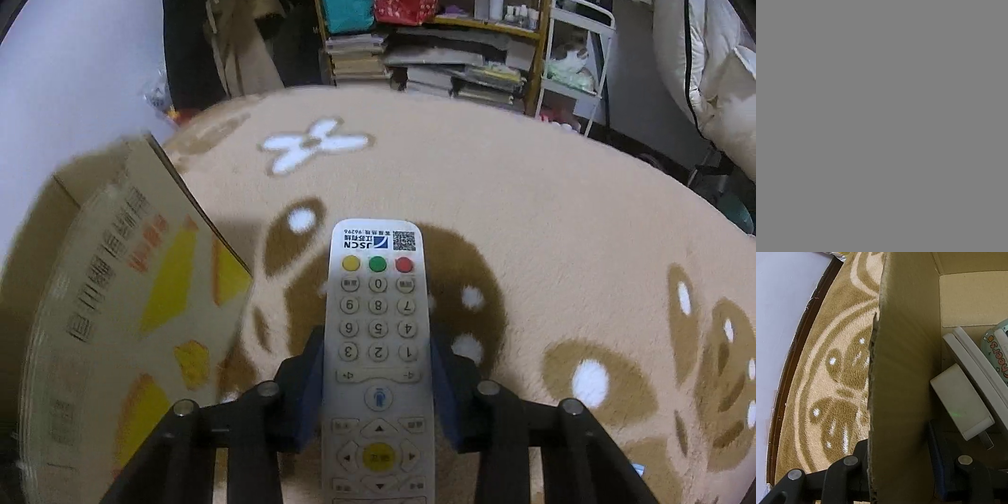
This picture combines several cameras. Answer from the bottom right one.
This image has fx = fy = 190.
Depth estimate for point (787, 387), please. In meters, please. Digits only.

0.985

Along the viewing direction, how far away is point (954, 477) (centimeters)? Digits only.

6.7

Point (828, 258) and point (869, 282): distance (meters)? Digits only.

0.996

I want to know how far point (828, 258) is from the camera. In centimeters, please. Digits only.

97.7

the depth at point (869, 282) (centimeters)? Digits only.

26.3

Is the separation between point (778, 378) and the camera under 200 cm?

Yes.

